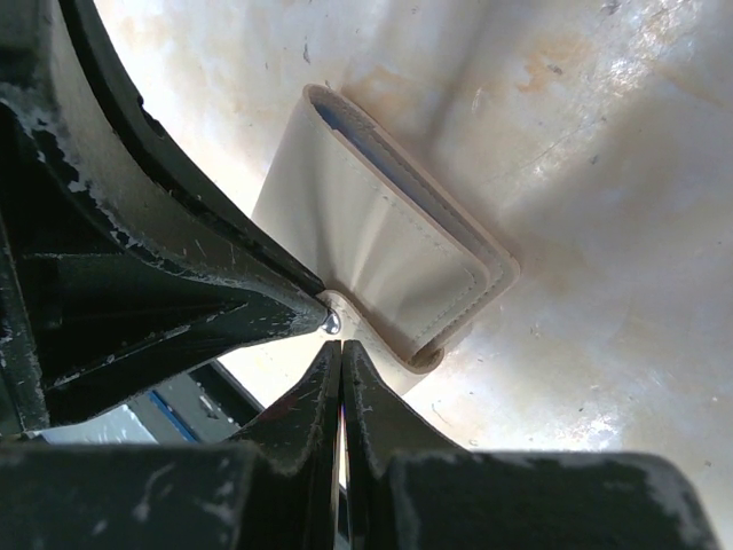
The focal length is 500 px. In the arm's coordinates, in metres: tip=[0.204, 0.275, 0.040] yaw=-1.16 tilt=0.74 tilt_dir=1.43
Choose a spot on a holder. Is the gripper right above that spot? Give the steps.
Holder: at (375, 241)
Where the gripper would land: (394, 307)
Error right in the picture: about 0.003 m
Error up in the picture: about 0.031 m
Picture right, in the arm's axes = (cos(yaw), sin(yaw)) = (cos(-1.16), sin(-1.16)) = (0.399, -0.917)
Picture up, in the arm's axes = (-sin(yaw), cos(yaw)) = (0.917, 0.399)
Move = error right * picture right + error up * picture up = 0.003 * (0.399, -0.917) + 0.031 * (0.917, 0.399) = (0.030, 0.010) m
New position = tip + move = (0.204, 0.275) + (0.030, 0.010) = (0.234, 0.285) m
Distance to move = sqrt(0.030^2 + 0.010^2) = 0.032 m
Lined up (within 0.02 m)? 0.032 >= 0.02, so no
